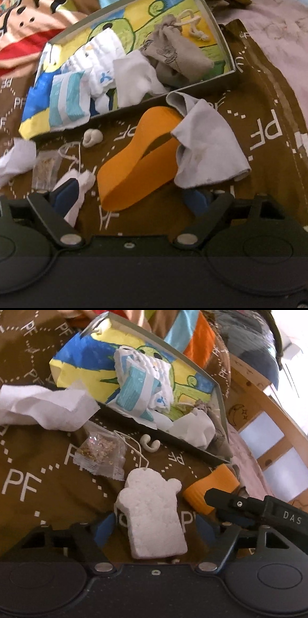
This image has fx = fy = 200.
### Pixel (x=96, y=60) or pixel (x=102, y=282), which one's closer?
Pixel (x=102, y=282).

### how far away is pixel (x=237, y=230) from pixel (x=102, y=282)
About 47 millimeters.

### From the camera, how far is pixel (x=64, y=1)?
About 366 millimeters.

